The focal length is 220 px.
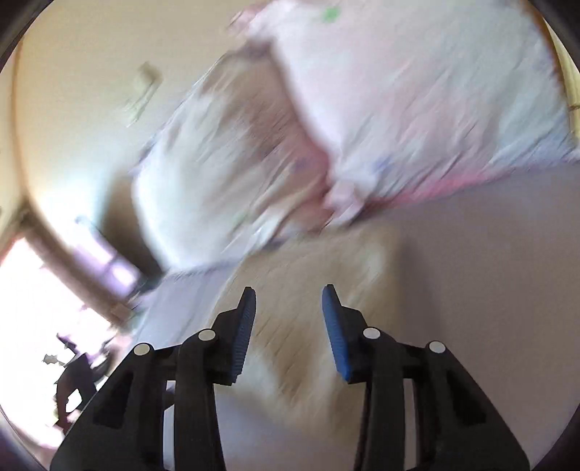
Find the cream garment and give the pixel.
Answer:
(308,275)

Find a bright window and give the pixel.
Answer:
(33, 290)

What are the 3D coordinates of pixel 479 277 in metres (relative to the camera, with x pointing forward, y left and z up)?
(0.148, -0.175, -0.037)

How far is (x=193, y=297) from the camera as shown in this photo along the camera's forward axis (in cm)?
44.7

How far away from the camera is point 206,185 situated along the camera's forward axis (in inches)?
14.06

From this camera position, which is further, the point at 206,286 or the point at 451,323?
the point at 206,286

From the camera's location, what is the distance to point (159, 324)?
0.470m

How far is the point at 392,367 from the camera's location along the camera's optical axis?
5.8 cm

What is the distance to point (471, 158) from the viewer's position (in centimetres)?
19.2

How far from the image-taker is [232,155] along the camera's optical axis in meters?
0.320

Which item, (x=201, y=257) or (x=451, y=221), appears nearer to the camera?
(x=451, y=221)

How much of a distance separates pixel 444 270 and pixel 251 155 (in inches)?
11.47

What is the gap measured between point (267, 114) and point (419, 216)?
9.63 inches

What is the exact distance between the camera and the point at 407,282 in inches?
7.39

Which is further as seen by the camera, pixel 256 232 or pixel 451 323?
pixel 256 232

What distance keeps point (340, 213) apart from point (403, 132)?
5.70 inches

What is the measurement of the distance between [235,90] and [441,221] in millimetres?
327

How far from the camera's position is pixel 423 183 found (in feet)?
0.803

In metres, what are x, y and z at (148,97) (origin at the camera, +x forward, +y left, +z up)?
(0.408, 0.363, 0.360)
